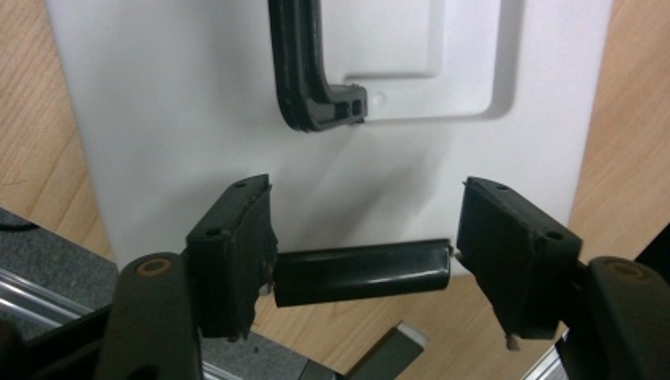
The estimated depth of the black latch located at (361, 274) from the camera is 12.8 centimetres.
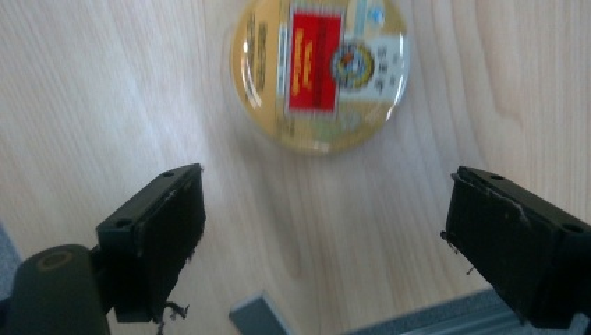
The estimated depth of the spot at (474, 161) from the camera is 15.7 centimetres.
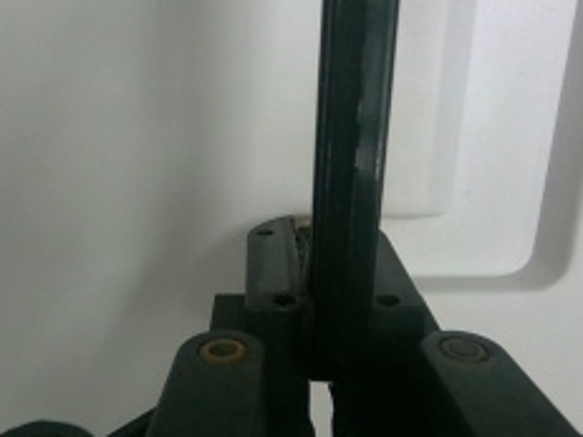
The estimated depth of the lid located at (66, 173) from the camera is 16.3 centimetres.
